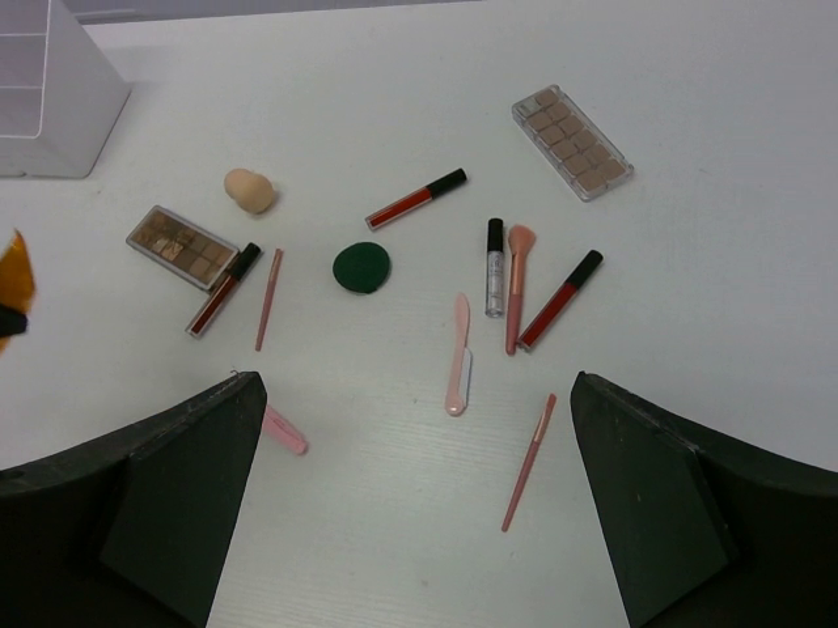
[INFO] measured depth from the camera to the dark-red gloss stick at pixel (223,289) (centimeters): 48.0
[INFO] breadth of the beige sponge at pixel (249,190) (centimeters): 5.3
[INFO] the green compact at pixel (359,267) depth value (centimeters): 46.4
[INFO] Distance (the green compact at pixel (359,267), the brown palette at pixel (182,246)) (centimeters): 19.2
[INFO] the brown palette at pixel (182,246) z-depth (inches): 20.3
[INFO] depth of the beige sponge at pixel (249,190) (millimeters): 495
